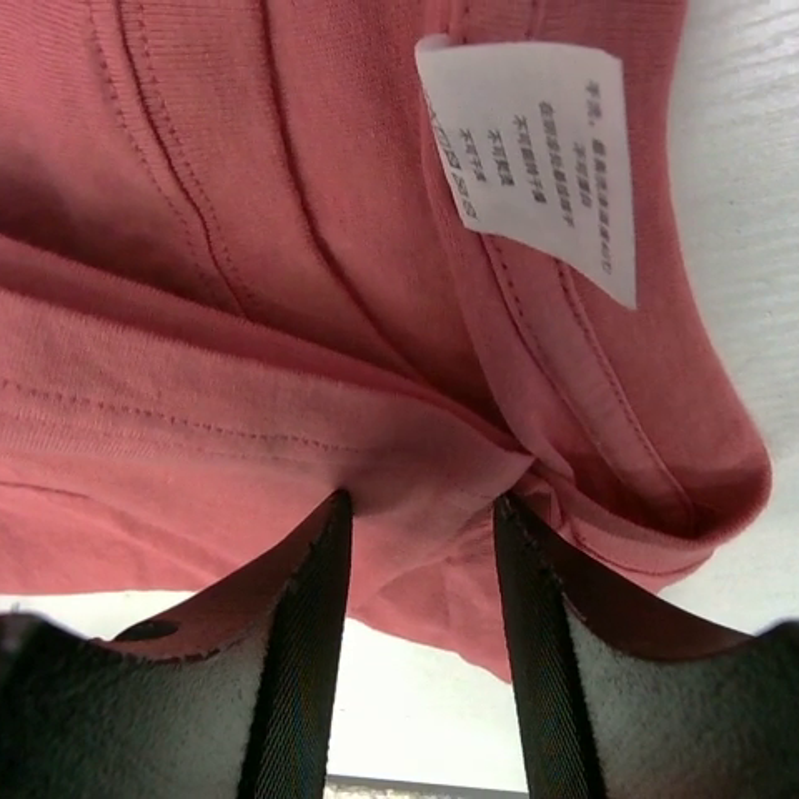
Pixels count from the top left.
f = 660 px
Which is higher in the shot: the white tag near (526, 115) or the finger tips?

The white tag near (526, 115) is higher in the shot.

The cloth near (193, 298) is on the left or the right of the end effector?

Left.

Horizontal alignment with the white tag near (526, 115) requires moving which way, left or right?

Should be right.

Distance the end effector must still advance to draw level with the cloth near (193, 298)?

About 1.3 cm along the axis.

